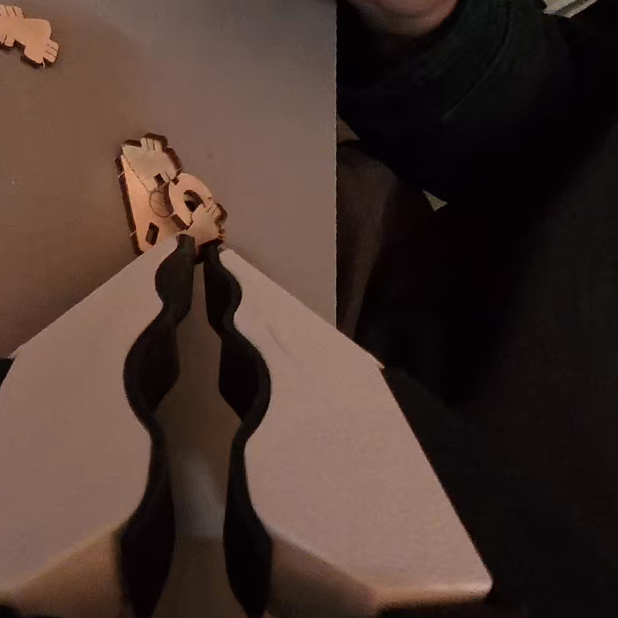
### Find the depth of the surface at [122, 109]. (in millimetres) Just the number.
164

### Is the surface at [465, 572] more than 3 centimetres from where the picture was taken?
yes

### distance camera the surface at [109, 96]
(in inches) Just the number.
6.4

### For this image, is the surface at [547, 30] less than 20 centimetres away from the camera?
no

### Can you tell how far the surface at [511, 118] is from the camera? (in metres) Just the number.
0.340

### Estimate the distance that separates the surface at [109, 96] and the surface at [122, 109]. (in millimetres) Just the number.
5

